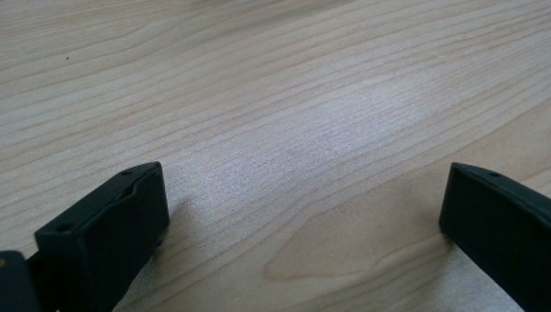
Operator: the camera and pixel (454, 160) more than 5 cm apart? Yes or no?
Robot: Yes
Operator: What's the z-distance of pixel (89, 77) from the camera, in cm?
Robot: Estimated at 12.5 cm.
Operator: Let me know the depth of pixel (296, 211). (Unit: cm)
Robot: Estimated at 9.8 cm.
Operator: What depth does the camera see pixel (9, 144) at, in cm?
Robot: About 10.9 cm from the camera.
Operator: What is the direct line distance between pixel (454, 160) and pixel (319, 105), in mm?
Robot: About 56 mm, straight-line.
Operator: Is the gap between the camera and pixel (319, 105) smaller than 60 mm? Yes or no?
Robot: No
